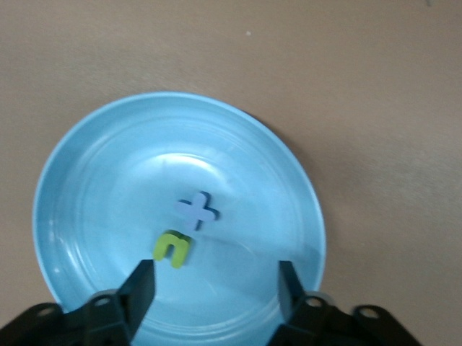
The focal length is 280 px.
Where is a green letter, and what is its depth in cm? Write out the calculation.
Position in the image: (179, 252)
Opposite edges: (156, 241), (187, 253)
Size in pixels = √((187 - 156)² + (253 - 241)²) = 33 px
Physical size ≈ 2.4 cm
Distance from the camera = focal length × physical size / size in pixels = 280 × 2.4 / 33 = 20.4 cm
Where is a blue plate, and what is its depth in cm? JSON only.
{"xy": [86, 166], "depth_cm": 19.5}
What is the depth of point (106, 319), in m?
0.10
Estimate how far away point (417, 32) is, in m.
0.17
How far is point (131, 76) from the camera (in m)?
0.19
